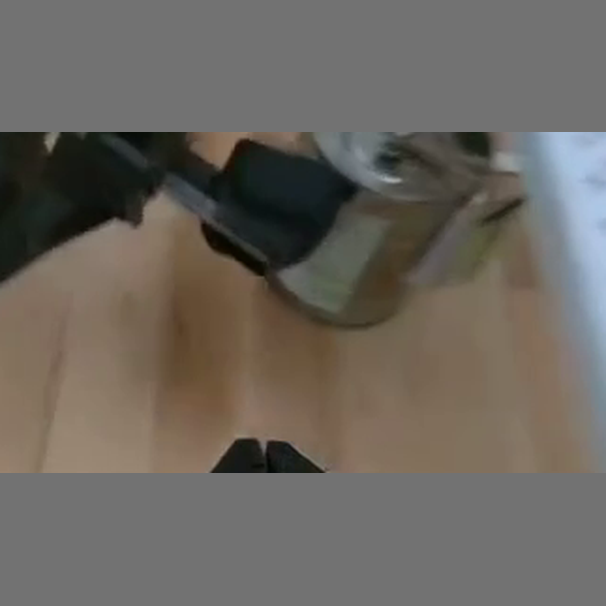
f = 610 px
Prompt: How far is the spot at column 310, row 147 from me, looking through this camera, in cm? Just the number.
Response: 24.6

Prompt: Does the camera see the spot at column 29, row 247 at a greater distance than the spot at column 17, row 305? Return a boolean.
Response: False

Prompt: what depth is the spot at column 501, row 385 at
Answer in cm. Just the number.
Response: 30.8

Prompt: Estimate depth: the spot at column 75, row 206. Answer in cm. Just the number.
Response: 20.4

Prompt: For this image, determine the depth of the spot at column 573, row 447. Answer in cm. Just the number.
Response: 29.8

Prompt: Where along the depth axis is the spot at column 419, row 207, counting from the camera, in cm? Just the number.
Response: 24.3

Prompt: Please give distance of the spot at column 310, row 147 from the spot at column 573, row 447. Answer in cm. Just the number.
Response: 18.3

